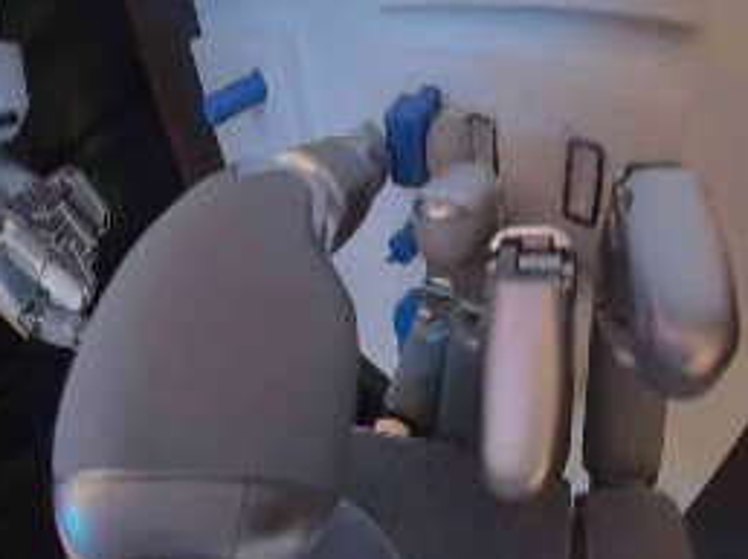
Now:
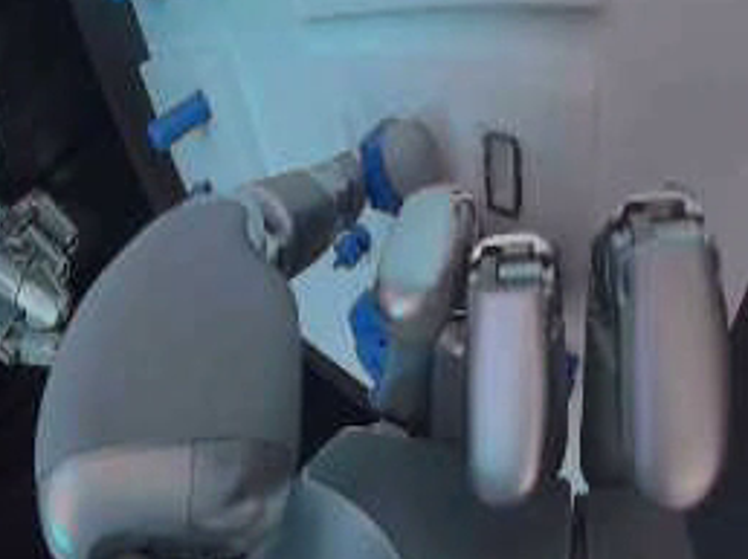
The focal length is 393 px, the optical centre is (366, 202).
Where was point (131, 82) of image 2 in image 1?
[179, 56]
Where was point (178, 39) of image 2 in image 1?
[236, 15]
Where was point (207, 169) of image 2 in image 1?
[256, 150]
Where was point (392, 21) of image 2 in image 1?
[480, 18]
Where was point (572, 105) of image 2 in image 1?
[658, 121]
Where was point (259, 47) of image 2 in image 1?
[328, 31]
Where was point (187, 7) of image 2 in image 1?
out of view
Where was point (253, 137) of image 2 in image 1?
[311, 123]
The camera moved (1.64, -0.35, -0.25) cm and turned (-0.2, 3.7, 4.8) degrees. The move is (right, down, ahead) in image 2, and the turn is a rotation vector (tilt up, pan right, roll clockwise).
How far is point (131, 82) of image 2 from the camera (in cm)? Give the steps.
Match in image 1: (179, 56)
Lens distortion: too large to triangulate
Estimated depth ~ 35.4 cm
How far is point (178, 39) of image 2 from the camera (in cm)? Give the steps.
Match in image 1: (236, 15)
Lens distortion: too large to triangulate
Estimated depth ~ 23.5 cm
